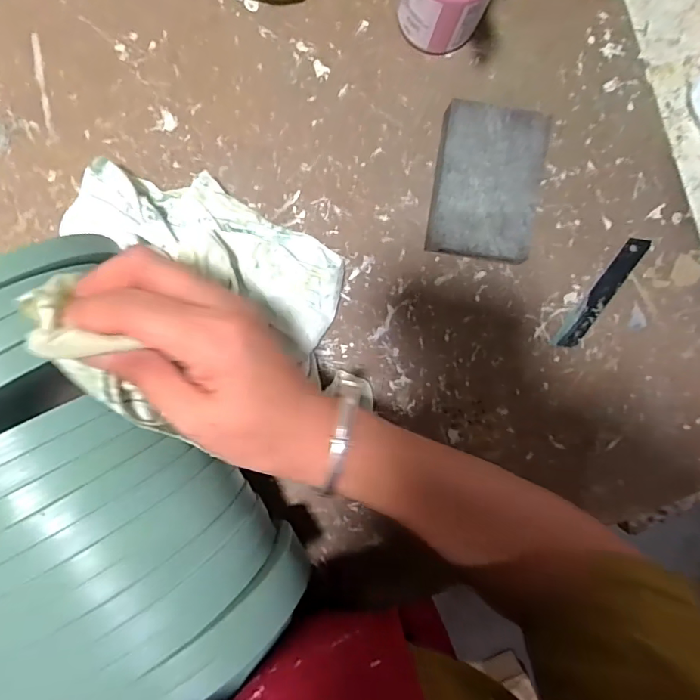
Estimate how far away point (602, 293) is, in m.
0.36
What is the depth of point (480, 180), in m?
0.33
